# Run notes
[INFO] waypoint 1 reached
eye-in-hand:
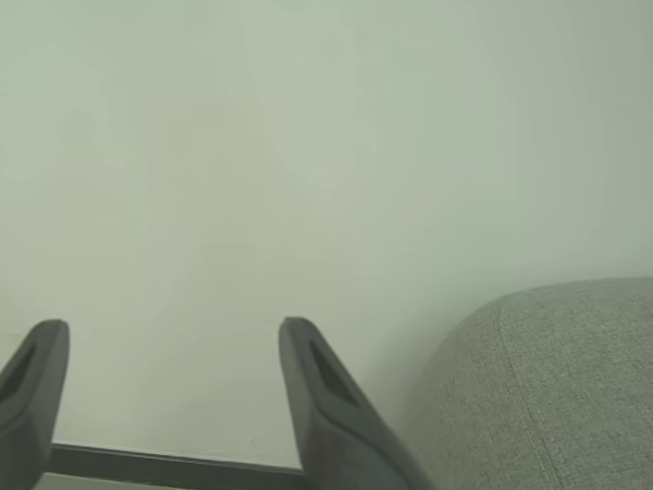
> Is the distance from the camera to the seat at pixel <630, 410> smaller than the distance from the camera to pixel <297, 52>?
Yes
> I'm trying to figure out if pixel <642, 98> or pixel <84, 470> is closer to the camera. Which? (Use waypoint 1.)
Weighing pixel <642, 98> against pixel <84, 470> for camera distance, the nearer is pixel <642, 98>.
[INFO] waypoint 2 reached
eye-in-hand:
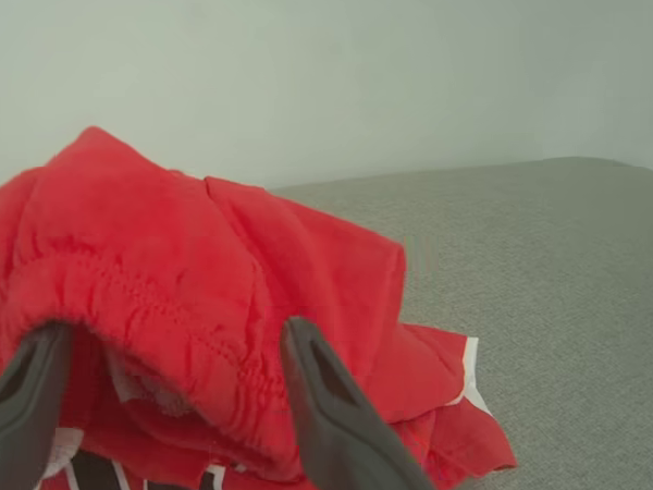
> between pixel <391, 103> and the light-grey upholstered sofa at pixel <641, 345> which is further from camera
As for pixel <391, 103> and the light-grey upholstered sofa at pixel <641, 345>, the farther away is pixel <391, 103>.
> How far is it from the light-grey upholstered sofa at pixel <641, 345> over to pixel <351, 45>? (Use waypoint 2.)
In the real scene, the light-grey upholstered sofa at pixel <641, 345> and pixel <351, 45> are separated by 33.3 cm, point to point.
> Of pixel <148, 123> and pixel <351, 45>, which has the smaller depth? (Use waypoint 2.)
Of pixel <148, 123> and pixel <351, 45>, the one in front from the camera's view is pixel <148, 123>.
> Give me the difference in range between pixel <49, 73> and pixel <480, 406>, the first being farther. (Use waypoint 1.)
Subtracting the depth of pixel <480, 406> from that of pixel <49, 73> gives 7.3 cm.
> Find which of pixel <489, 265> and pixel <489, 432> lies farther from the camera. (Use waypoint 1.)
Of pixel <489, 265> and pixel <489, 432>, the one with the larger depth is pixel <489, 265>.
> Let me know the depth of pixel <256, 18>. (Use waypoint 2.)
The camera's distance to pixel <256, 18> comes out to 44.8 cm.
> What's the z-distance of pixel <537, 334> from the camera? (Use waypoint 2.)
Pixel <537, 334> sits 33.5 cm from the camera.
